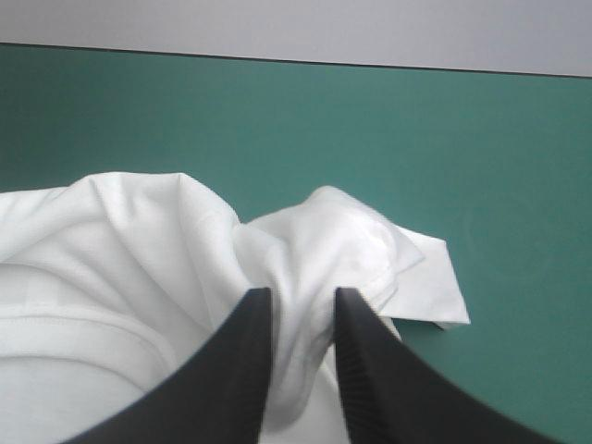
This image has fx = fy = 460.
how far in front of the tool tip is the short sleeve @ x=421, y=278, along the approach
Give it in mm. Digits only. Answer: 138
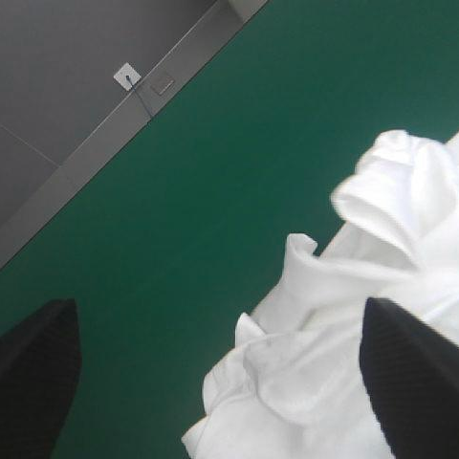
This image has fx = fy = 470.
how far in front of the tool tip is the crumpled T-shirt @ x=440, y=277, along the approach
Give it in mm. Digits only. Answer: 119
